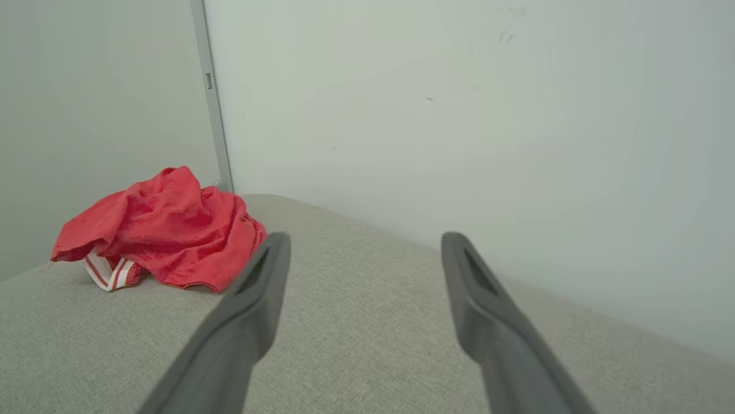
Judging by depth only, is point (415, 239) nearer to the viewer than point (657, 323)?
Nope.
Judging by depth only, is point (209, 126) nearer to the viewer than point (162, 352)?
Nope.
Judging by depth only, is point (14, 386) nearer to the viewer than point (555, 219)?
Yep.
What distance separates point (335, 348) from the camera? Roughly is fine.
Point (335, 348) sits about 13 inches away.
How distant is point (657, 323) from point (162, 352)? Roughly is fine.
That's roughly 23 inches.
